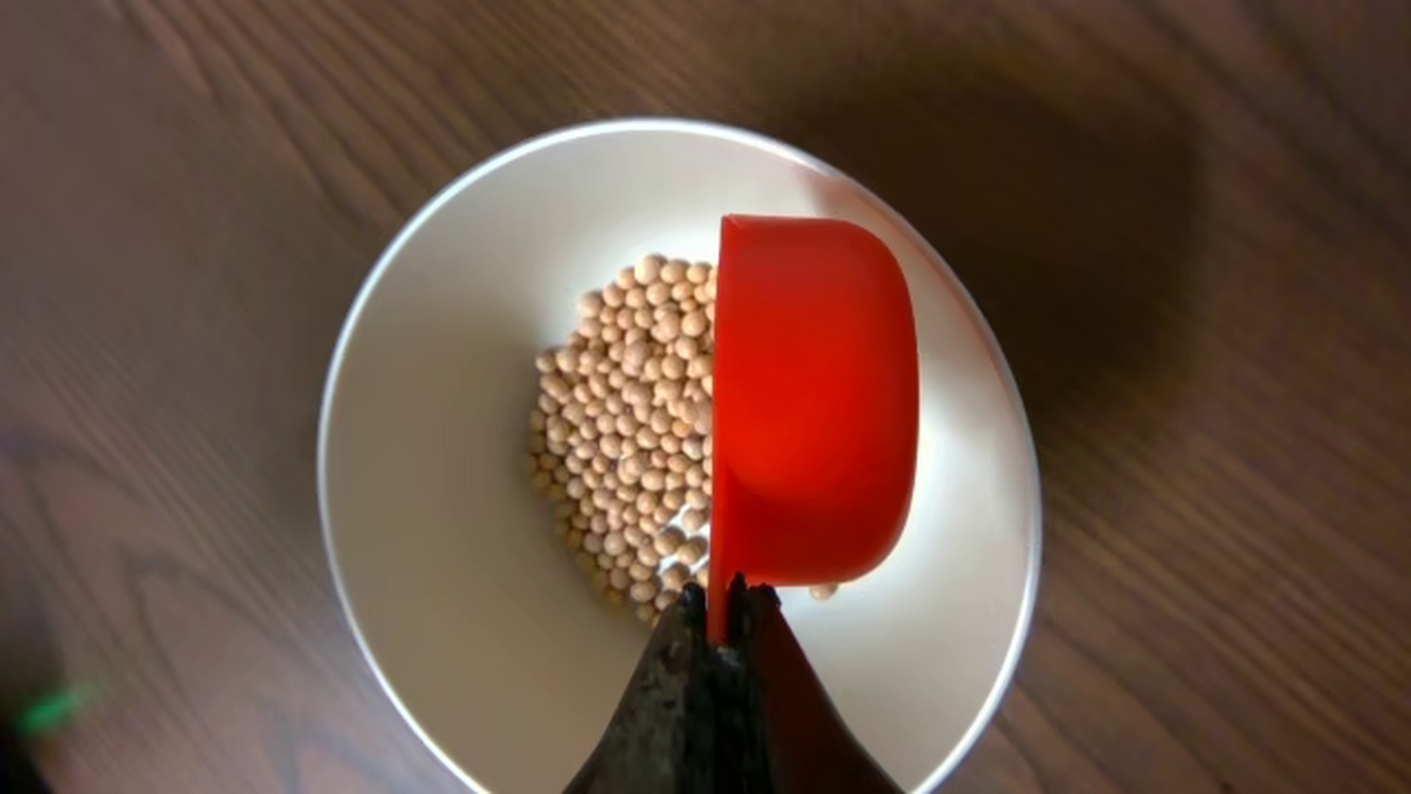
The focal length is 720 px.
Determine the length of the scoop near (816, 323).
a) 2 cm
b) 3 cm
c) 5 cm
d) 1 cm
c)
What's the grasp width for the scoop near (816, 323)? Roughly is fine.
3 cm
distance from camera to the bowl near (501, 651)?
a) 11 cm
b) 20 cm
b)
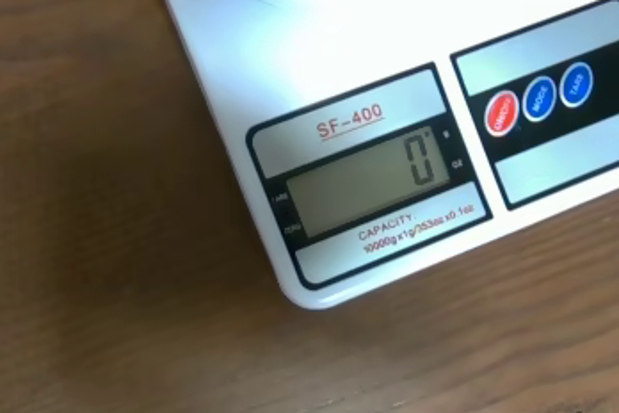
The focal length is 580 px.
Determine the length of the display near (397, 170).
a) 5 cm
b) 3 cm
a)
What's the grasp width for the display near (397, 170)?
a) 2 cm
b) 7 cm
c) 4 cm
a)
distance from camera to the display near (397, 170)?
a) 19 cm
b) 41 cm
c) 4 cm
d) 9 cm
a)
